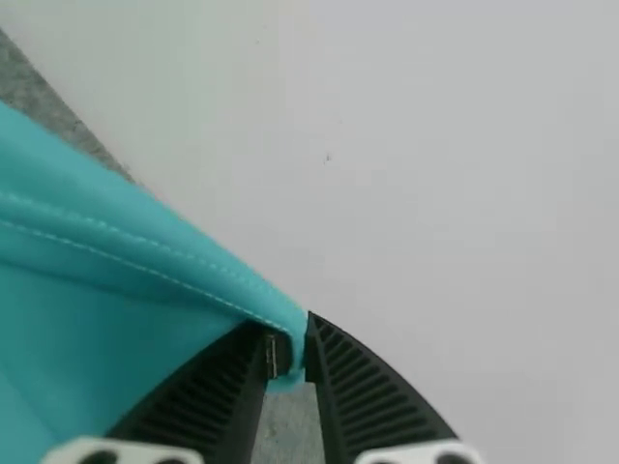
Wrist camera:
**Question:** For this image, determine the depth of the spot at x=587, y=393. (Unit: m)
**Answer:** About 0.337 m.

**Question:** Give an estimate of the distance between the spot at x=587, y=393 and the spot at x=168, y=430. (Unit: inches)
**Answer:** About 14.1 in.

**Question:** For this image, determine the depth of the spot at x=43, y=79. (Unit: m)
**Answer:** About 0.264 m.

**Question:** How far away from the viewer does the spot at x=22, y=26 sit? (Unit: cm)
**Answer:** About 25.3 cm.

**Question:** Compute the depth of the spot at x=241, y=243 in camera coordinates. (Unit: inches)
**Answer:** About 13.0 in.

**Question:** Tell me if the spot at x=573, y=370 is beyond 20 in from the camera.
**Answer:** No.

